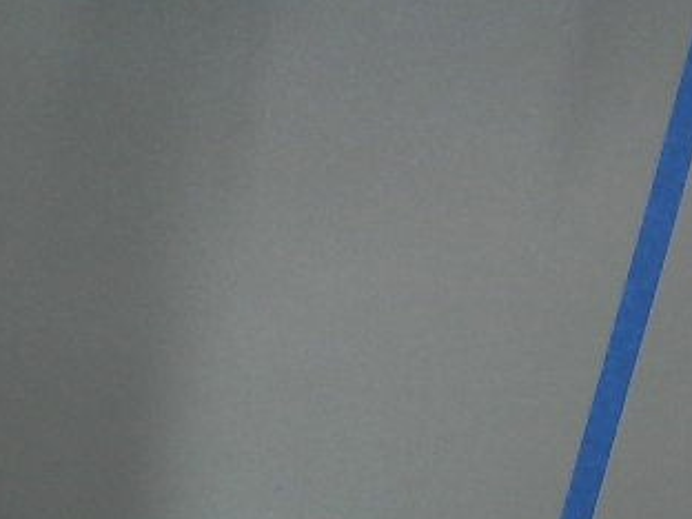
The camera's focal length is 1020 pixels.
Q1. how far between pixel x=338, y=502 and pixel x=267, y=296
(in centimetres) Leave out the unit.
A1. 7.0

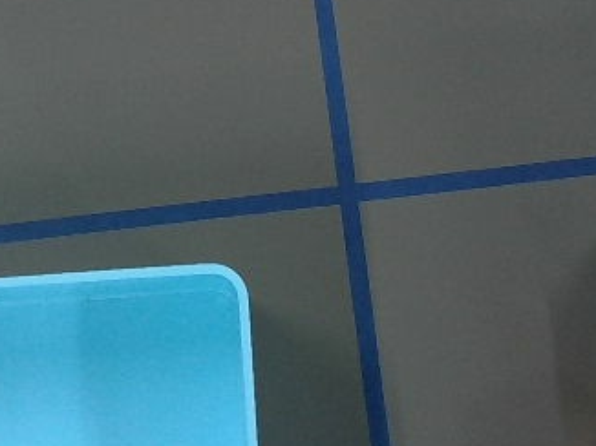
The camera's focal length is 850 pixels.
Q2. how far between pixel x=227, y=187 and pixel x=123, y=424
(in centimetres) Leave out the unit.
A2. 13.5

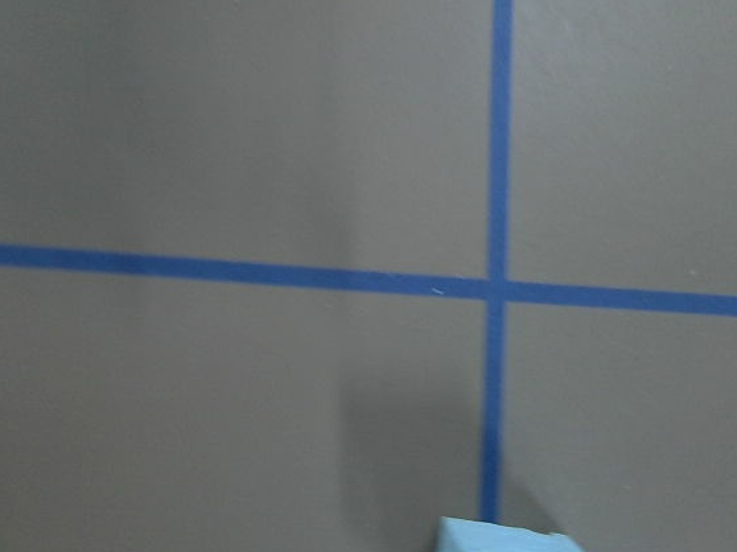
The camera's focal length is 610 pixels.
Q3. how far between pixel x=668, y=7 and pixel x=403, y=161
(in centimetres) Leave out the unit.
A3. 15.4

